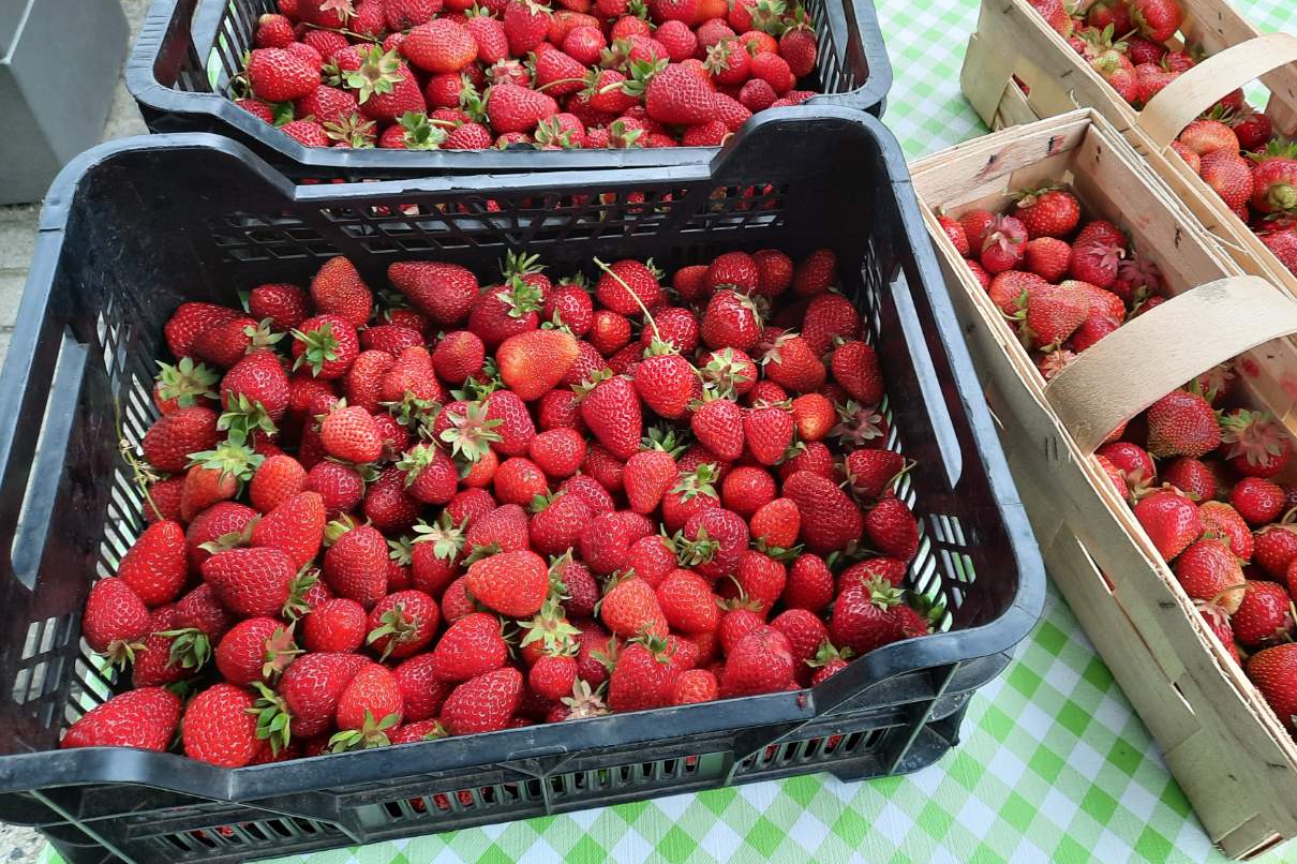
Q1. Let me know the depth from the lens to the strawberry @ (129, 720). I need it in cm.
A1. The depth is 48.2 centimeters.

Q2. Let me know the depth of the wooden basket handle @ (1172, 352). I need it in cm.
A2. The depth is 55.0 centimeters.

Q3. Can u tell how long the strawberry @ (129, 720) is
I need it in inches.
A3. That's around 1.7 inches.

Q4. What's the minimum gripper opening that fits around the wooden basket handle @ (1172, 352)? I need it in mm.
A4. The wooden basket handle @ (1172, 352): about 33 millimeters.

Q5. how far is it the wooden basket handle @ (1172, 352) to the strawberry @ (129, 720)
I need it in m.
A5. I get 0.420 meters.

